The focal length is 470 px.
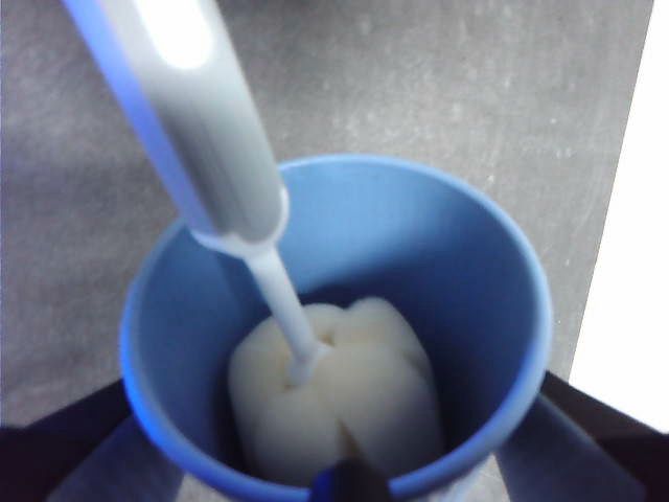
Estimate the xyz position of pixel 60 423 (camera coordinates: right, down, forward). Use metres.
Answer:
(-0.041, 0.025, 0.068)

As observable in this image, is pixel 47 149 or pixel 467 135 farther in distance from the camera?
pixel 467 135

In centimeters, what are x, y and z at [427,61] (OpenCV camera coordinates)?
(5.0, -11.3, 28.2)

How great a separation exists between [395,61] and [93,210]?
176 millimetres

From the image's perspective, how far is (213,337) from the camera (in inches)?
4.15

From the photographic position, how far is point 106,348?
0.181 m

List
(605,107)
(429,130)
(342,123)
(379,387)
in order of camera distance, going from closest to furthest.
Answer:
(379,387) → (342,123) → (429,130) → (605,107)

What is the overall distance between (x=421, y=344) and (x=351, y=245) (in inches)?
1.22

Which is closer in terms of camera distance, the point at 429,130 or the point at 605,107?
the point at 429,130

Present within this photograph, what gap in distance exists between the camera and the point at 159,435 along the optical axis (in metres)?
0.062

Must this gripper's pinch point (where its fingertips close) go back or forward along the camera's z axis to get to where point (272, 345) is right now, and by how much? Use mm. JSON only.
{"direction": "back", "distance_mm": 27}

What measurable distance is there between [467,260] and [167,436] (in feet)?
0.219

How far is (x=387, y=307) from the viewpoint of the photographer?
120 millimetres

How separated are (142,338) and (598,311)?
2.456 ft

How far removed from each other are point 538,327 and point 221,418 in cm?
6.9

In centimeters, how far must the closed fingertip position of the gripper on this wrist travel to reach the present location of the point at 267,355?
3.3

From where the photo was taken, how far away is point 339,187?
4.21 inches

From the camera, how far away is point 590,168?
56.7 cm

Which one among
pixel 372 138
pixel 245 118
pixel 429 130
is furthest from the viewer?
pixel 429 130

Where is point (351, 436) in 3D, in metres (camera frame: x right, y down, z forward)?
(0.002, 0.035, 0.088)

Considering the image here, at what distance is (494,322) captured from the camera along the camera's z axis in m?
0.094

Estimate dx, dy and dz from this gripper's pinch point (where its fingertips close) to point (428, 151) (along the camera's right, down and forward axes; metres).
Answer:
(0.056, -0.090, 0.174)

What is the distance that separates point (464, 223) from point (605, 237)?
676 mm

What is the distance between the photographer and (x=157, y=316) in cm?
8.4

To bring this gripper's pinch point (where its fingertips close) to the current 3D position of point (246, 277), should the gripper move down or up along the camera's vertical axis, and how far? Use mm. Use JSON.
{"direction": "up", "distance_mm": 19}

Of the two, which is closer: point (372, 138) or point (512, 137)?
point (372, 138)

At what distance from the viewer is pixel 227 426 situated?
81 millimetres
